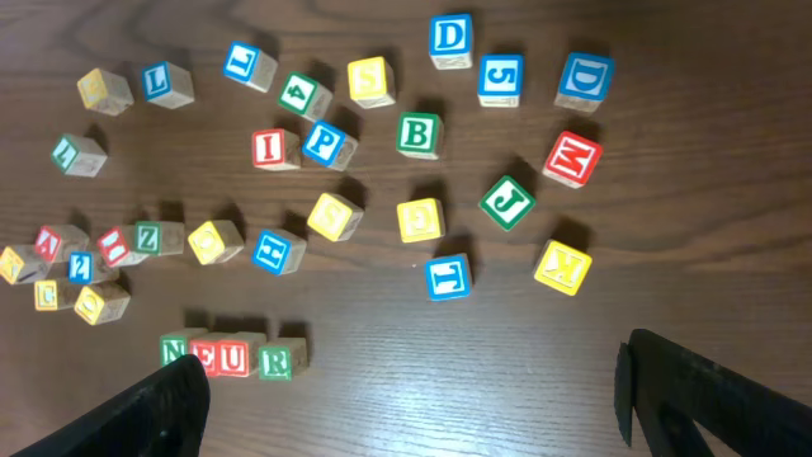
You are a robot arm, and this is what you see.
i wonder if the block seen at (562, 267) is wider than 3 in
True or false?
false
